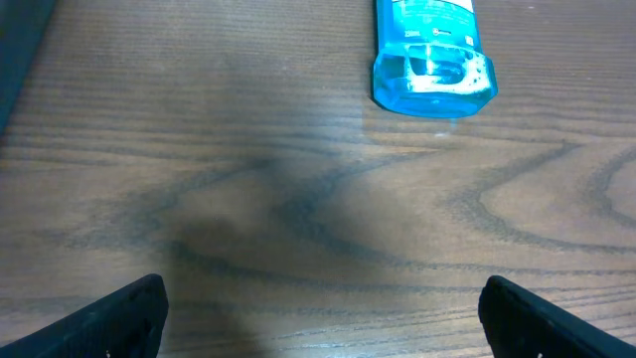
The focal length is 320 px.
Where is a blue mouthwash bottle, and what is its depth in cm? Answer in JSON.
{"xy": [433, 70], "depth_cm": 18.7}
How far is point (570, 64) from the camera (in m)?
0.25
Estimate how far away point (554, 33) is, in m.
0.26
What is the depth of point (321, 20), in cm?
23.0
